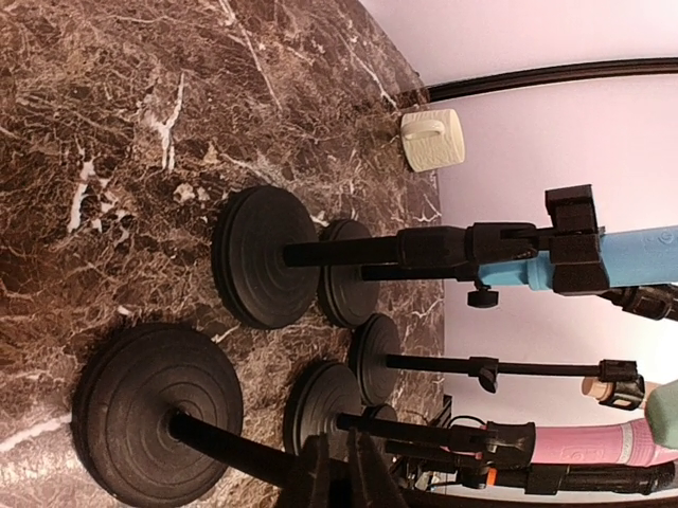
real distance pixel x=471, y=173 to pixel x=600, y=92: 38.1 centimeters
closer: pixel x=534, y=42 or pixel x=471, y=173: pixel x=534, y=42
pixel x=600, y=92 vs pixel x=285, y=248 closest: pixel x=285, y=248
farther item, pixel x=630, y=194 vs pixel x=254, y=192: pixel x=630, y=194
